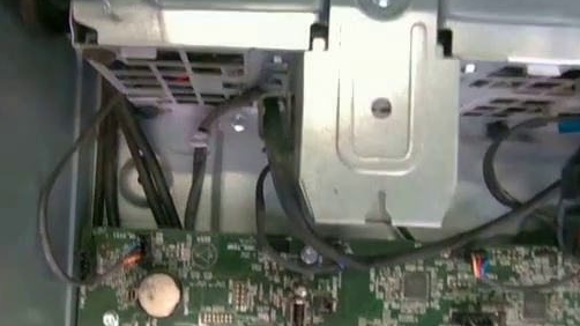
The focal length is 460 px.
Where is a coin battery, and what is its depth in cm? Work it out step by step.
Location: (160, 291)
Edge pixels: (143, 279), (174, 310)
Apparent size = √((174 - 143)² + (310 - 279)²) = 44 px
Actual size ≈ 2.1 cm
Depth = focal length × actual size / apparent size = 460 × 2.1 / 44 = 22.0 cm
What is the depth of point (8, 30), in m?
0.150
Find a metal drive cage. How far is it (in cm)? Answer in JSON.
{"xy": [378, 120], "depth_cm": 14.0}
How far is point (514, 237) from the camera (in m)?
0.224
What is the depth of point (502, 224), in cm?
20.6
